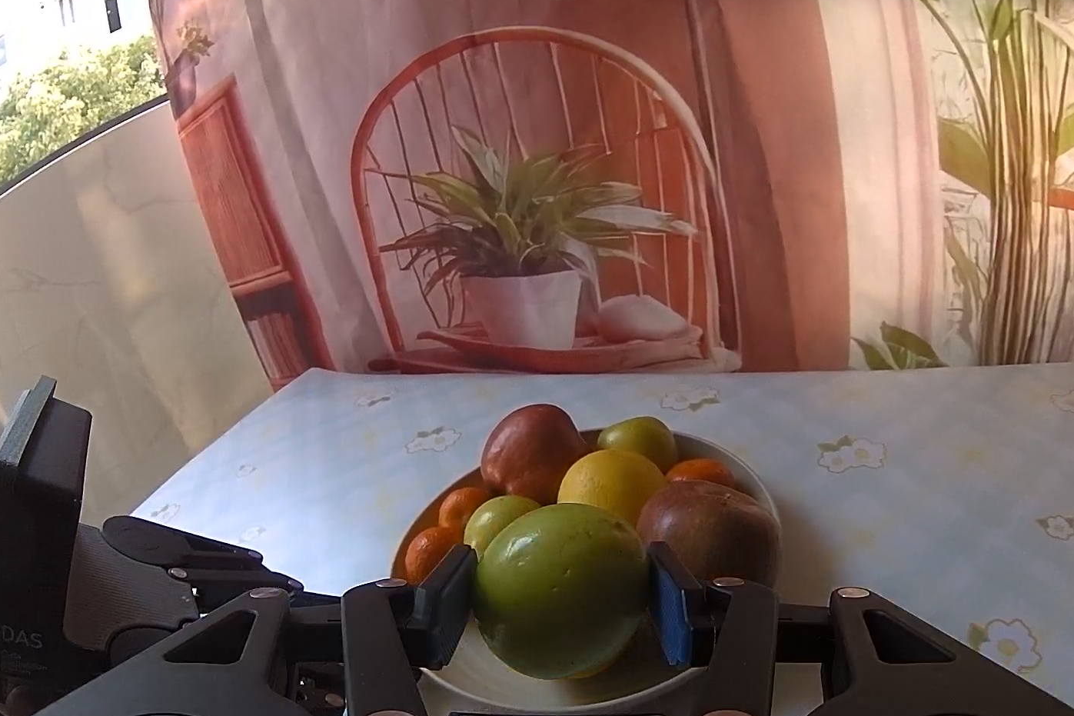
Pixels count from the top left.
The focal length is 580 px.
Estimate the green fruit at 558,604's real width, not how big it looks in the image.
I'd estimate 3.8 cm.
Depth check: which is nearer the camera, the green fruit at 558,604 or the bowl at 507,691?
It's the green fruit.
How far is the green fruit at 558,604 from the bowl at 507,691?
My estimate is 13.5 cm.
